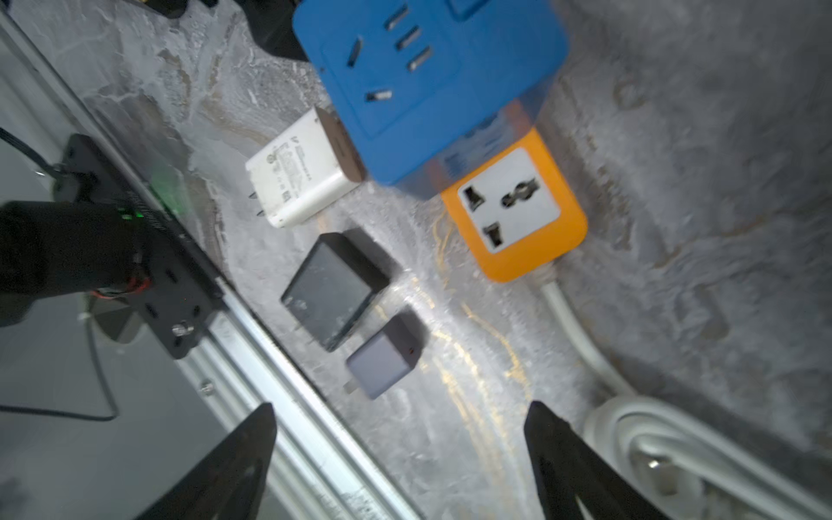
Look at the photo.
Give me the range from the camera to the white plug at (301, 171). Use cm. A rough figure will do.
The depth is 17 cm.

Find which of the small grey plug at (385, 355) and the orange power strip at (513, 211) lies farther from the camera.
It's the small grey plug.

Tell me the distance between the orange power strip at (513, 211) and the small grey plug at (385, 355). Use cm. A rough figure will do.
Approximately 10 cm.

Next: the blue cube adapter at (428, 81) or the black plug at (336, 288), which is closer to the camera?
The blue cube adapter sits closer.

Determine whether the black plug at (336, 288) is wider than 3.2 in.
no

